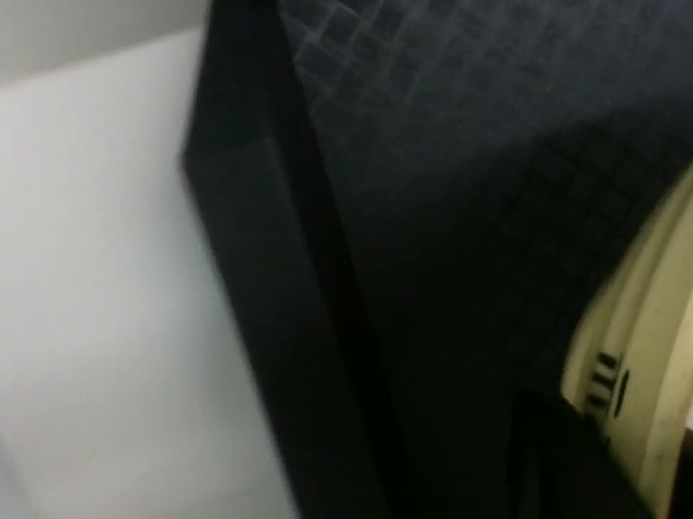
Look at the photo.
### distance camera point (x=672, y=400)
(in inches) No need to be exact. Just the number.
4

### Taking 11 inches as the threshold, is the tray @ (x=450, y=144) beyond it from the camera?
no

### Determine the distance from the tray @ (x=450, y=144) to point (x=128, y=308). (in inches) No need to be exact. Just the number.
4

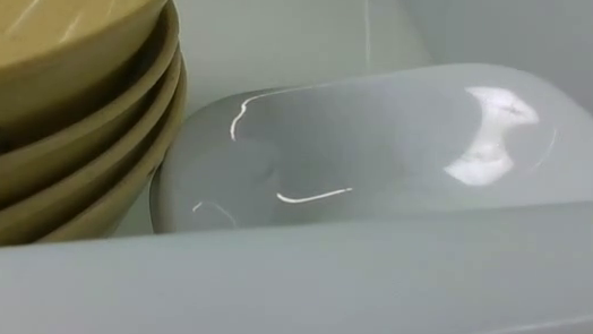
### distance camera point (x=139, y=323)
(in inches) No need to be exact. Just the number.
5

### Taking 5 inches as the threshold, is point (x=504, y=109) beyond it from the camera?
yes

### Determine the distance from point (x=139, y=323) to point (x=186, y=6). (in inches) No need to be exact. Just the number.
18

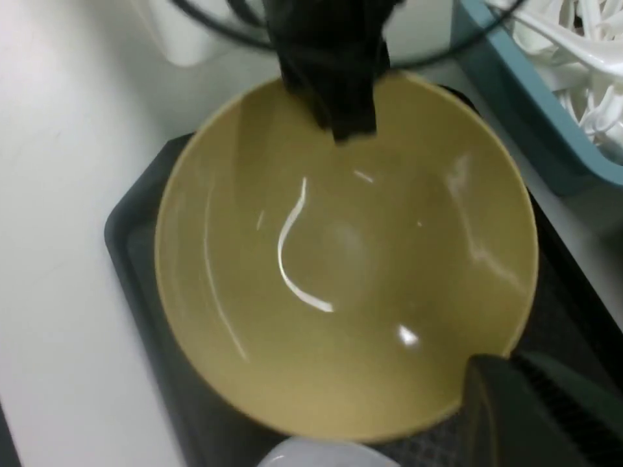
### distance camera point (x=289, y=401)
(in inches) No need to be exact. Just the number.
12

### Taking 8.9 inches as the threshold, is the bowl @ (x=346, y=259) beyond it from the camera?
yes

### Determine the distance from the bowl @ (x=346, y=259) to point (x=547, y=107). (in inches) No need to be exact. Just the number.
6

